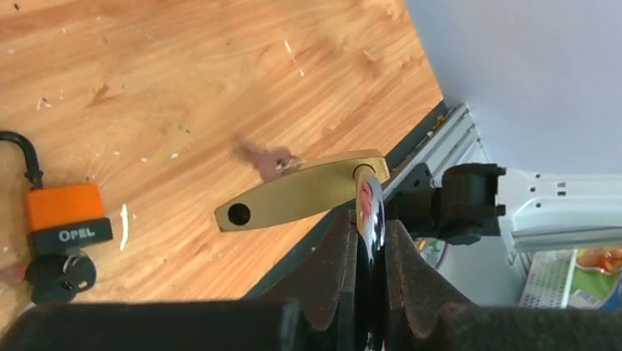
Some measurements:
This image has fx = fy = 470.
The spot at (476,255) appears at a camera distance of 76 cm.
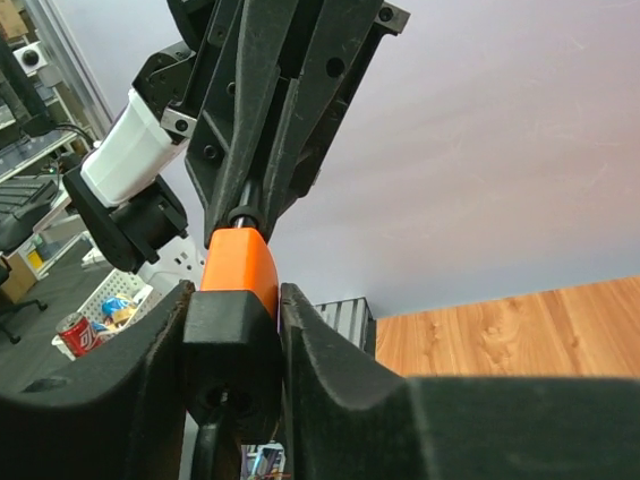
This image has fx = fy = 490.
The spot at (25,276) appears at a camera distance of 373 cm.
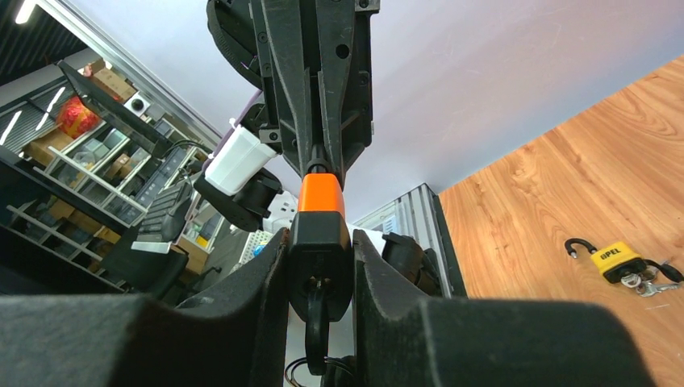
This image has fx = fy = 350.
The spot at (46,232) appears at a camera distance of 400 cm.
